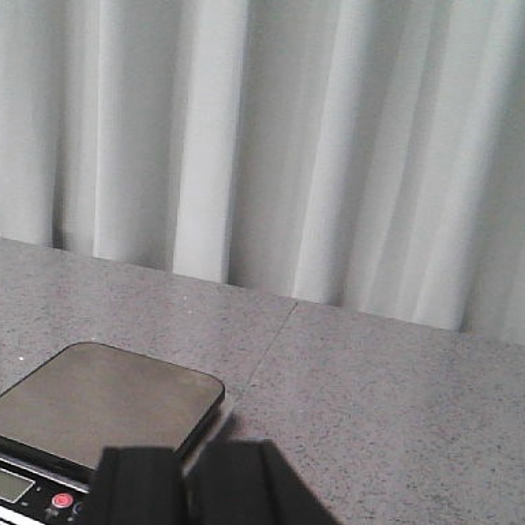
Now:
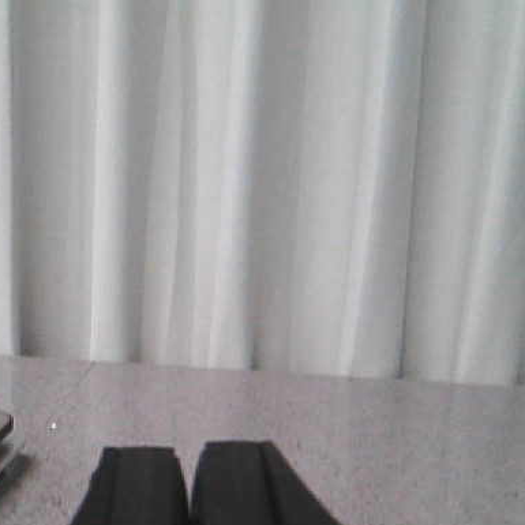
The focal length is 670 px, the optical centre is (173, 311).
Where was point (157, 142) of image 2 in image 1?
[397, 82]
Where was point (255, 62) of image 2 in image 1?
out of view
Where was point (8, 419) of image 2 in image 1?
[221, 387]
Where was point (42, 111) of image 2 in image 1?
[278, 41]
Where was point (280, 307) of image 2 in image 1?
[505, 271]
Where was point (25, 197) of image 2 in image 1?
[249, 131]
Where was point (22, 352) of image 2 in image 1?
[230, 279]
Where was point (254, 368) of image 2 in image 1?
[463, 329]
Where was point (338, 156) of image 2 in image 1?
out of view
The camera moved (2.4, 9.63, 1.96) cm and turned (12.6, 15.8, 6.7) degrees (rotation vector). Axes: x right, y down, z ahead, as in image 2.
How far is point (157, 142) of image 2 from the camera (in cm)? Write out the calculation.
Same point in image 1: (397, 82)
Lens distortion: small
With the camera's turn undone = (397, 82) rotated by (-12.6, -15.8, -6.7) degrees = (181, 233)
Parallax in y = 233 - 142 = 91 px
Pixels from centre = 233 - 311 = -78 px
Depth = (focal length * move down - pixels from centre * move ahead) / parallax = (670 * 9.63 - (-78) * 1.96) / 91 = (6452.1 - (-152.88)) / 91 = 6604.98 / 91 = 72.6 cm
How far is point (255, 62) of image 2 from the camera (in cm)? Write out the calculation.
Same point in image 1: out of view, so can't triangulate
Estimated depth: about 67.0 cm
